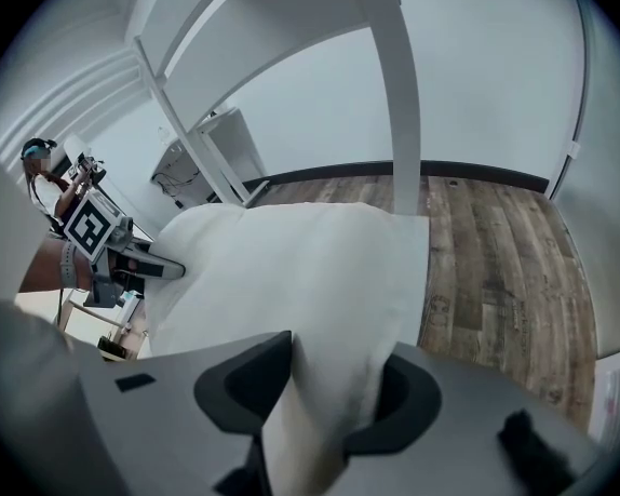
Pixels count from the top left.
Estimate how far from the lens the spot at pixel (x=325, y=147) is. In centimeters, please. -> Around 107.2 centimeters.
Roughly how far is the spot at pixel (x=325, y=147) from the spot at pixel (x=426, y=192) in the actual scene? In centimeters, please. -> The distance is about 74.4 centimeters.
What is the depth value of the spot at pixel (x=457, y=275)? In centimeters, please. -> That's 46.4 centimeters.
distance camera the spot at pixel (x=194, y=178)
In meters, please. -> It's about 1.621 meters away.
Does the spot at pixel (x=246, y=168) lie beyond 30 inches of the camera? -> Yes.
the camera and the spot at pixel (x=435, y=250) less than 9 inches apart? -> No.
